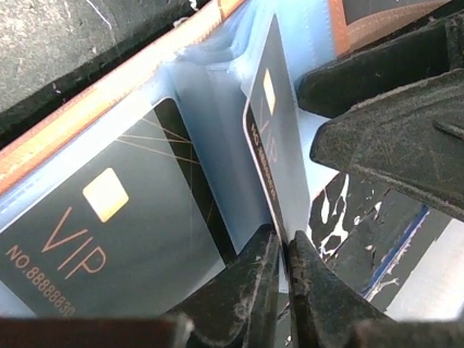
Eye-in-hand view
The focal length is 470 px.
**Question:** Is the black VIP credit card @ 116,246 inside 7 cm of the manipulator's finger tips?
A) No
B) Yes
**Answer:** B)

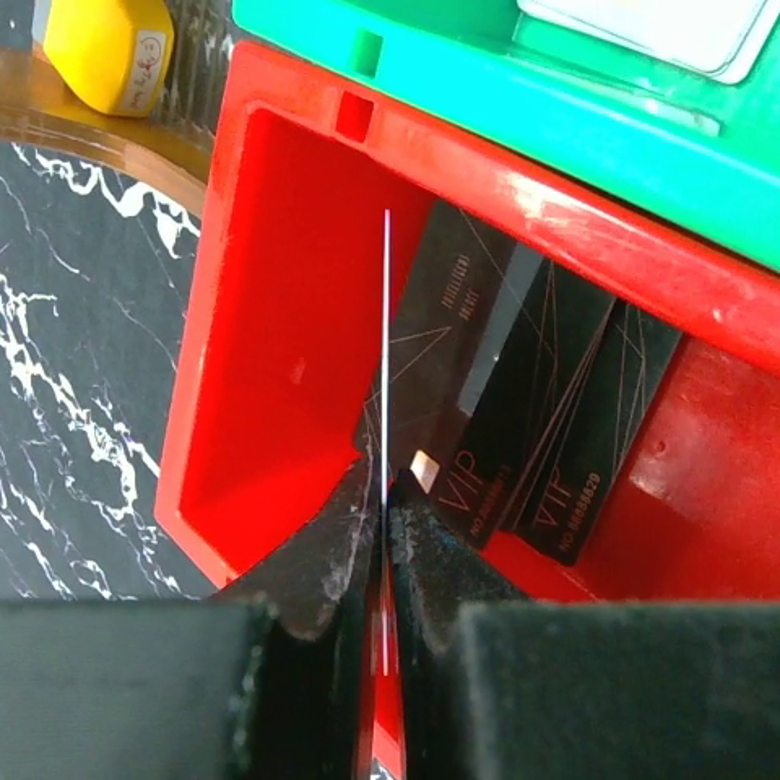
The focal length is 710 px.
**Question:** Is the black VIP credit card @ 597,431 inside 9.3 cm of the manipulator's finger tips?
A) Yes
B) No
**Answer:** A)

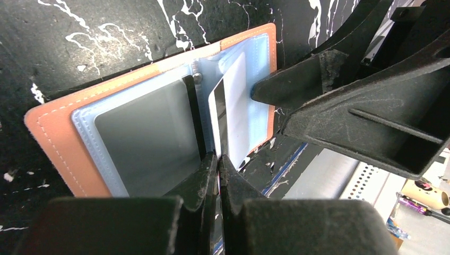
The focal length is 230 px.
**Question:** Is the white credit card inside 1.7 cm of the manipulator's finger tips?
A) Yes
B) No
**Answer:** B)

